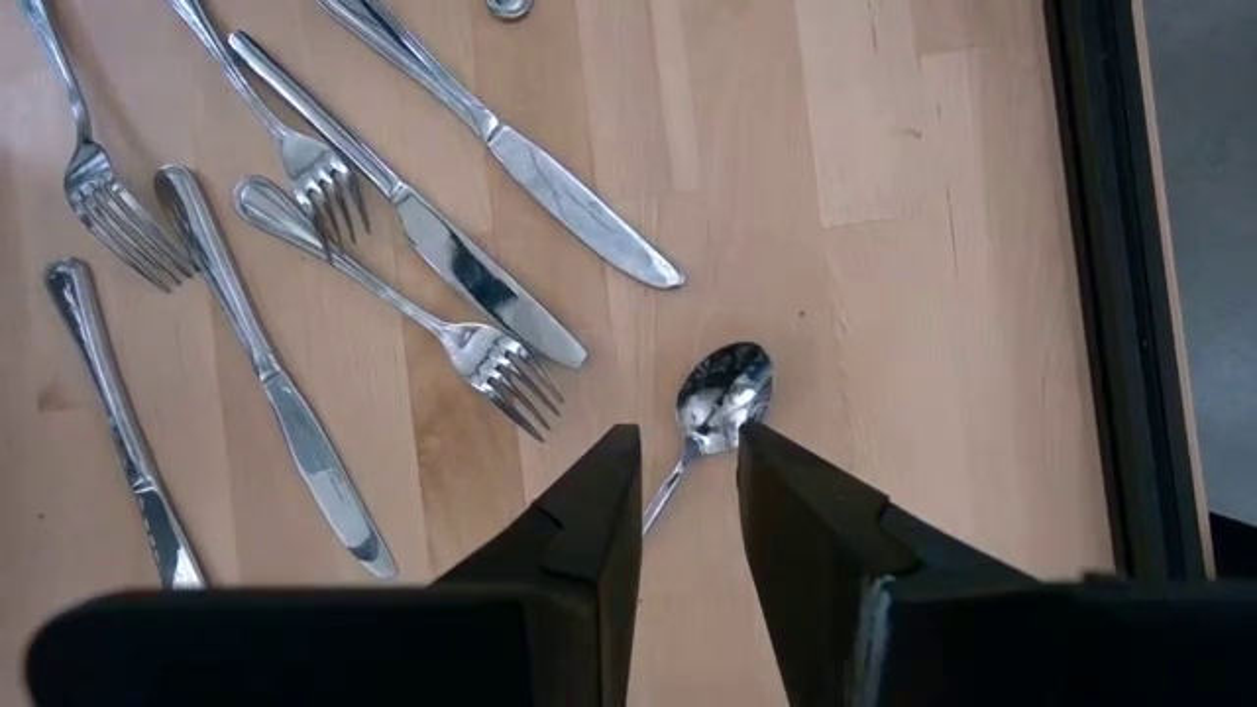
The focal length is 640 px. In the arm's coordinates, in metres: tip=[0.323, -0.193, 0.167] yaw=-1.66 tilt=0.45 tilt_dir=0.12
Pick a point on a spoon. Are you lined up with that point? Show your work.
Spoon: at (727, 389)
Where the gripper would land: (691, 428)
Offset right in the picture ≈ 0.015 m
Offset up in the picture ≈ 0.016 m
Picture right, in the arm's axes = (cos(yaw), sin(yaw)) = (cos(-1.66), sin(-1.66)) = (-0.089, -0.996)
Picture up, in the arm's axes = (-sin(yaw), cos(yaw)) = (0.996, -0.089)
Move = offset right * picture right + offset up * picture up = 0.015 * (-0.089, -0.996) + 0.016 * (0.996, -0.089) = (0.015, -0.016) m
Goal = tip + move = (0.323, -0.193) + (0.015, -0.016) = (0.338, -0.209) m
Distance to move = sqrt(0.015^2 + (-0.016)^2) = 0.022 m
Lined up (within 0.02 m)? 0.022 >= 0.02, so no
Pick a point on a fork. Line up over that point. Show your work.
Fork: at (499, 370)
Where the gripper would land: (691, 428)
Offset right in the picture ≈ -0.085 m
Offset up in the picture ≈ 0.025 m
Picture right, in the arm's axes = (cos(yaw), sin(yaw)) = (cos(-1.66), sin(-1.66)) = (-0.089, -0.996)
Picture up, in the arm's axes = (-sin(yaw), cos(yaw)) = (0.996, -0.089)
Move = offset right * picture right + offset up * picture up = -0.085 * (-0.089, -0.996) + 0.025 * (0.996, -0.089) = (0.032, 0.082) m
Goal = tip + move = (0.323, -0.193) + (0.032, 0.082) = (0.355, -0.111) m
Distance to move = sqrt(0.032^2 + 0.082^2) = 0.088 m
Lined up before moving (within 0.02 m)? 0.088 >= 0.02, so no
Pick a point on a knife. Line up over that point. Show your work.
Knife: at (446, 248)
Where the gripper would land: (691, 428)
Offset right in the picture ≈ -0.109 m
Offset up in the picture ≈ 0.080 m
Picture right, in the arm's axes = (cos(yaw), sin(yaw)) = (cos(-1.66), sin(-1.66)) = (-0.089, -0.996)
Picture up, in the arm's axes = (-sin(yaw), cos(yaw)) = (0.996, -0.089)
Move = offset right * picture right + offset up * picture up = -0.109 * (-0.089, -0.996) + 0.080 * (0.996, -0.089) = (0.089, 0.101) m
Goal = tip + move = (0.323, -0.193) + (0.089, 0.101) = (0.412, -0.092) m
Distance to move = sqrt(0.089^2 + 0.101^2) = 0.135 m
Lined up before moving (within 0.02 m)? 0.135 >= 0.02, so no
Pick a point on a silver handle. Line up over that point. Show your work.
Silver handle: at (67, 277)
Where the gripper would land: (691, 428)
Offset right in the picture ≈ -0.296 m
Offset up in the picture ≈ 0.069 m
Picture right, in the arm's axes = (cos(yaw), sin(yaw)) = (cos(-1.66), sin(-1.66)) = (-0.089, -0.996)
Picture up, in the arm's axes = (-sin(yaw), cos(yaw)) = (0.996, -0.089)
Move = offset right * picture right + offset up * picture up = -0.296 * (-0.089, -0.996) + 0.069 * (0.996, -0.089) = (0.095, 0.289) m
Goal = tip + move = (0.323, -0.193) + (0.095, 0.289) = (0.418, 0.096) m
Distance to move = sqrt(0.095^2 + 0.289^2) = 0.304 m
Lined up before moving (within 0.02 m)? 0.304 >= 0.02, so no
